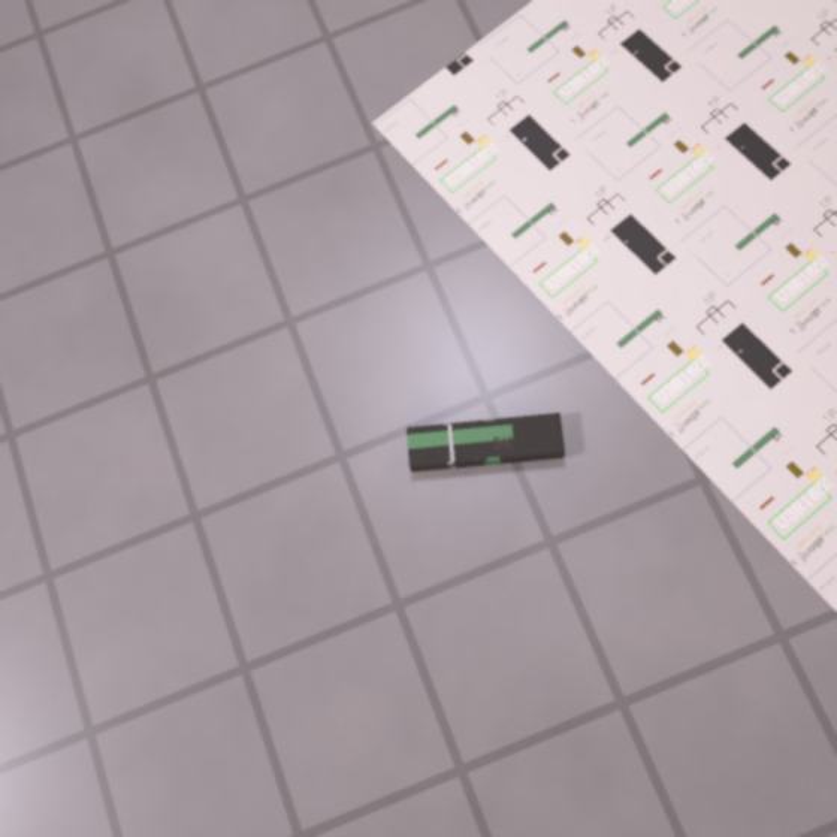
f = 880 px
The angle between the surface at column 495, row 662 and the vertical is 90 degrees.
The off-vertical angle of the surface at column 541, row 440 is 90 degrees.
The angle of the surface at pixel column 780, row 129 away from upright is 90 degrees.
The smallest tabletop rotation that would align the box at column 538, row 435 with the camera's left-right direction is 4 degrees.
